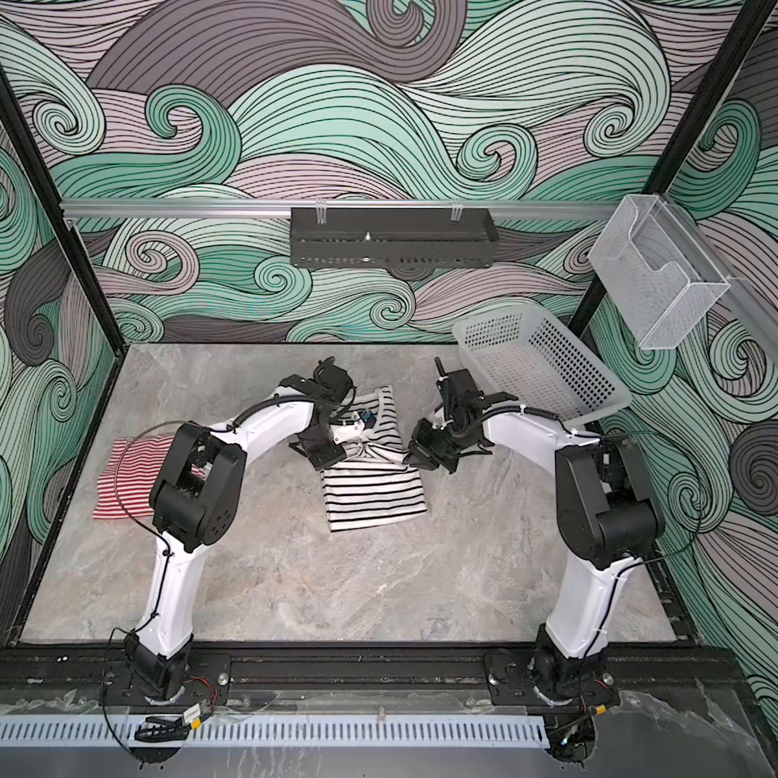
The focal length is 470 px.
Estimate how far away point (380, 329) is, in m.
1.246
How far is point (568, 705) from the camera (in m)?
0.723
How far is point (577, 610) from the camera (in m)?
0.600
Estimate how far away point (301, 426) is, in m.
0.713
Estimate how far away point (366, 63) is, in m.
0.781
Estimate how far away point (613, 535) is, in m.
0.511
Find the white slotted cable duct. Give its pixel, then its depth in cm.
(100, 732), 70.8 cm
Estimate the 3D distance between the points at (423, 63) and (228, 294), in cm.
63.4
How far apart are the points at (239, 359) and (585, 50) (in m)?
0.914
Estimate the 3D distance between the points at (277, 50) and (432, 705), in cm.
108.1
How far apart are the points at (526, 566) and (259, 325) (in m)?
0.818
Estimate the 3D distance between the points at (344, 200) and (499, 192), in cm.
31.6
